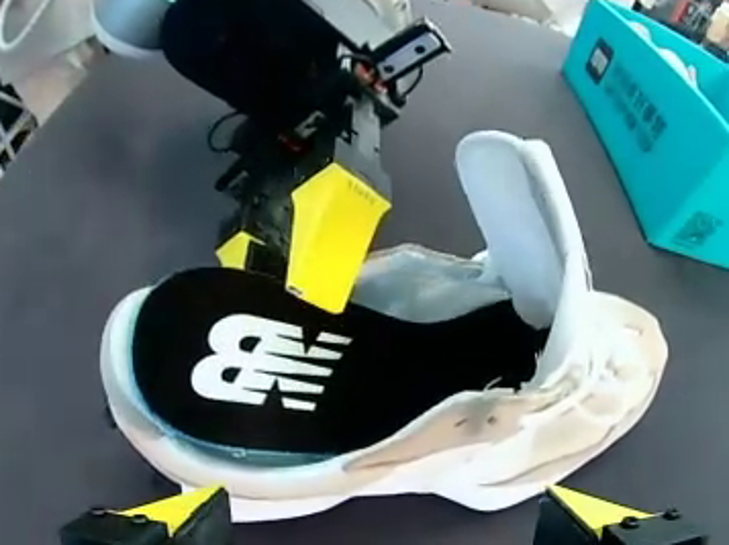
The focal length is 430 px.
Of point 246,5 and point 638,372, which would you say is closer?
point 246,5

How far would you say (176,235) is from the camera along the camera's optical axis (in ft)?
0.941

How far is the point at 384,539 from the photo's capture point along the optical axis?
184 mm

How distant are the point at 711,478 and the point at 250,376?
0.318m

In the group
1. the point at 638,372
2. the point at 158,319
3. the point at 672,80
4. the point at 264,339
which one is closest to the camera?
the point at 158,319

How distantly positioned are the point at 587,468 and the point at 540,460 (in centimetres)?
7.6

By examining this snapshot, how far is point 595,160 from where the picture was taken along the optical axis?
407 millimetres

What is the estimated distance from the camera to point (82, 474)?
183mm

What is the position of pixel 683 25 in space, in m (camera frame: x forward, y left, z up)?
(3.186, -3.378, 2.938)

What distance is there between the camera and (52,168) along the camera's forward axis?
1.076ft

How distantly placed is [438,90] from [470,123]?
0.220 ft

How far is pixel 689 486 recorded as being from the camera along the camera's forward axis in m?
0.206

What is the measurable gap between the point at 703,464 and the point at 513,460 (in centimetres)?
19.4

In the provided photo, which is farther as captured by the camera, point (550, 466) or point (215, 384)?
point (550, 466)

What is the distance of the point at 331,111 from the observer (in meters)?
0.162

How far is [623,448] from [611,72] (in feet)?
1.388

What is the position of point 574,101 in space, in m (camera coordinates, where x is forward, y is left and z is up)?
(0.491, -0.271, 0.238)

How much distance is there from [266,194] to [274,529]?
160 mm

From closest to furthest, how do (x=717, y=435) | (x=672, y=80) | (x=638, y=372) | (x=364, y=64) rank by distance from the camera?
1. (x=364, y=64)
2. (x=638, y=372)
3. (x=717, y=435)
4. (x=672, y=80)

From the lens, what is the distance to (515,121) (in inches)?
16.74

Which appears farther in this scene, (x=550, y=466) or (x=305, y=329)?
(x=550, y=466)

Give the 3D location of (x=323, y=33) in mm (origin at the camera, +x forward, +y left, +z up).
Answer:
(160, 18, 101)

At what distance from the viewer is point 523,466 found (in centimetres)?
16.9
